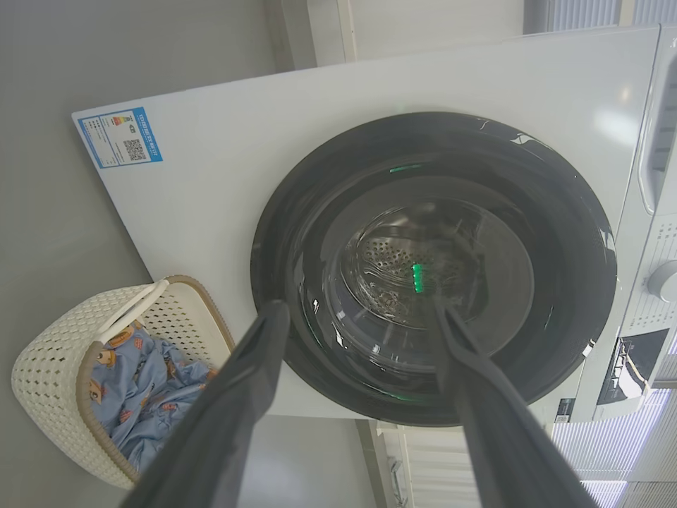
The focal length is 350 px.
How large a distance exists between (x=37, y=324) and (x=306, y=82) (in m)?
0.41

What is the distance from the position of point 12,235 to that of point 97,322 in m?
0.14

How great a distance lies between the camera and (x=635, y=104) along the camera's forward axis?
0.995 feet

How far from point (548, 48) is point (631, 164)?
153mm

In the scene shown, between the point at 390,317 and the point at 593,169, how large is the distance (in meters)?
0.34

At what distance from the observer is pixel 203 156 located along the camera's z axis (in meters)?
0.43

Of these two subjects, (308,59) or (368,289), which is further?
(308,59)

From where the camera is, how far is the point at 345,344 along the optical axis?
530mm

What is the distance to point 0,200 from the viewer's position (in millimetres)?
383

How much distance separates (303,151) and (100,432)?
34.5cm

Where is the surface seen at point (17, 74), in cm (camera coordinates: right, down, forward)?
(-36.8, -20.5, 40.1)

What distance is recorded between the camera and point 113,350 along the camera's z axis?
445 millimetres

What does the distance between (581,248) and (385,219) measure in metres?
0.23

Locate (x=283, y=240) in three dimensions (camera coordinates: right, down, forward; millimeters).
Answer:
(-67, -16, 438)

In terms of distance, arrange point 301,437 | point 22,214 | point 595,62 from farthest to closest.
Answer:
point 301,437 > point 22,214 > point 595,62

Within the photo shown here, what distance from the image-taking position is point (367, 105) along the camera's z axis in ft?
1.18

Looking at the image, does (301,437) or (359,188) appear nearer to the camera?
(359,188)

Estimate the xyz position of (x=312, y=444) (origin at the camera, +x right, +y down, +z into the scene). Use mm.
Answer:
(-88, 644, 1202)

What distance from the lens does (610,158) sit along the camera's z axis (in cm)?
33.3

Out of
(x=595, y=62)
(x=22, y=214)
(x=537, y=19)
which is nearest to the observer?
(x=595, y=62)

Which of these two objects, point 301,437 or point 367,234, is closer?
point 367,234

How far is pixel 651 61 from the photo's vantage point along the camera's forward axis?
28.4 centimetres

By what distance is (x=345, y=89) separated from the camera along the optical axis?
355mm
